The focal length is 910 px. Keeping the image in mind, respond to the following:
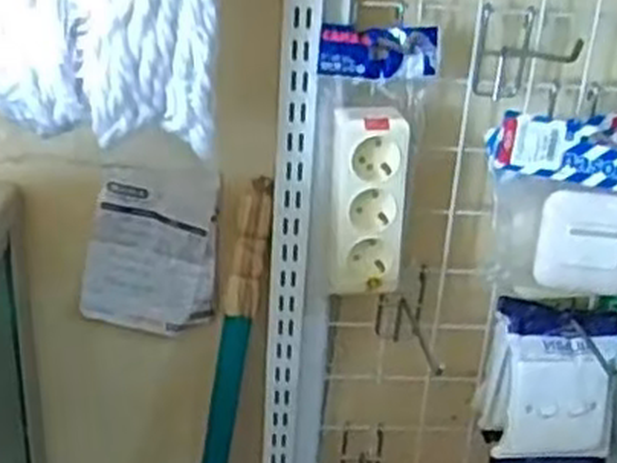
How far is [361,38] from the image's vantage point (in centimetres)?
71.6

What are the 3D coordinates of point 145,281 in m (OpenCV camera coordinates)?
(-0.154, 0.048, 0.865)

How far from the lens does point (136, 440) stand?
92.4 centimetres

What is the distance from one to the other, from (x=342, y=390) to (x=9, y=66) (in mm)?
451

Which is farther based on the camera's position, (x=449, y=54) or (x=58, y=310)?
(x=58, y=310)

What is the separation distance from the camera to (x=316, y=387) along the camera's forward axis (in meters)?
0.865

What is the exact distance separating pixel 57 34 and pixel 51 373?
0.400 metres

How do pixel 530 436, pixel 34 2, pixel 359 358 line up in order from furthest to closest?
pixel 359 358, pixel 530 436, pixel 34 2

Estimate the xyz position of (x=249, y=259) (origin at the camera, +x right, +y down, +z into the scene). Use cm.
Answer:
(-5.3, 2.5, 82.2)

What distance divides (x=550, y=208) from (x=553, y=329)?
0.130 metres

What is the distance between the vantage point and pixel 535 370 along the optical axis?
780 millimetres

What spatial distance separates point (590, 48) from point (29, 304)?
1.870ft

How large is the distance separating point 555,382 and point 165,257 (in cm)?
37.3

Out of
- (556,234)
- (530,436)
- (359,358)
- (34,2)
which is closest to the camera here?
(34,2)

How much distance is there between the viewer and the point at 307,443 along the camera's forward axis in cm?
88.8

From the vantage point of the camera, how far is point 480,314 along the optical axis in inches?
34.07

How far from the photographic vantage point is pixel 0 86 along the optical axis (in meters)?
0.662

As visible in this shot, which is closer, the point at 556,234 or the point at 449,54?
the point at 556,234

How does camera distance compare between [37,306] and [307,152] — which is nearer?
[307,152]

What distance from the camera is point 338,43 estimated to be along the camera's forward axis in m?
0.711

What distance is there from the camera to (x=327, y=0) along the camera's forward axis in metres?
0.700

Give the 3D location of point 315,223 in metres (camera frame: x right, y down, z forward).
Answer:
(0.006, -0.007, 0.780)

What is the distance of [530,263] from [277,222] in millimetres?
217
